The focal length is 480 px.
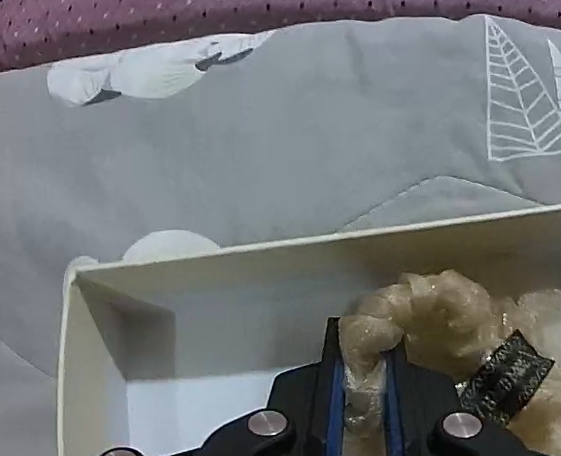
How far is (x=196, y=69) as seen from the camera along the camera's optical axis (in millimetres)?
186

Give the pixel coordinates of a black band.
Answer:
[508,380]

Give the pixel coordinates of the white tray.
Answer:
(438,229)

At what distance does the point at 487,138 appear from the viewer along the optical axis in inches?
6.24

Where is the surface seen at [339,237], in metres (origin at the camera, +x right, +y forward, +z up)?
(0.014, 0.109, -0.002)

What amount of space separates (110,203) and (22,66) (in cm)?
81.8

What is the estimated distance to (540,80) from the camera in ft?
0.541

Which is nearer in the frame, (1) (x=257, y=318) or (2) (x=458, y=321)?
(2) (x=458, y=321)

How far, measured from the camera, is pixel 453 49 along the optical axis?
178mm

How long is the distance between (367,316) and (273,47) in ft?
0.424

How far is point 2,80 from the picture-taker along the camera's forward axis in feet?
0.690

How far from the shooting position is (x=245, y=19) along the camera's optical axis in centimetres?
70.3

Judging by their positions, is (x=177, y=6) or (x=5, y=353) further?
(x=177, y=6)

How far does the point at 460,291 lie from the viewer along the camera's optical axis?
105 millimetres

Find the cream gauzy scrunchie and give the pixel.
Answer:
(469, 342)

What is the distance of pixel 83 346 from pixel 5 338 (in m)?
0.055

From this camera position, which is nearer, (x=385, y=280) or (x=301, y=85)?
(x=385, y=280)

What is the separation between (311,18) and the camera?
69.2 cm

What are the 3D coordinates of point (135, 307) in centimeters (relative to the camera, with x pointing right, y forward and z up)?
(-4.2, 13.0, -2.2)

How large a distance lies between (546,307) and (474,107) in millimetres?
86
